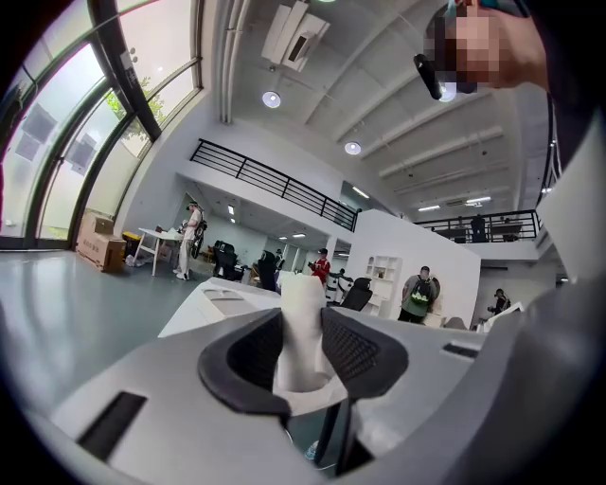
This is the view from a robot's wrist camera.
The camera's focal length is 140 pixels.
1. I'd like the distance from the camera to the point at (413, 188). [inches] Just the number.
243
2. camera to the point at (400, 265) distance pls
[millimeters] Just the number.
3398
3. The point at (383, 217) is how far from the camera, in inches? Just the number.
178
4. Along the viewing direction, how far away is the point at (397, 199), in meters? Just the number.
7.19
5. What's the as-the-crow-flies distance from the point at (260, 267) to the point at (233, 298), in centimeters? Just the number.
128
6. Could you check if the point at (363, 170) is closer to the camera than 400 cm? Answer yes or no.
no
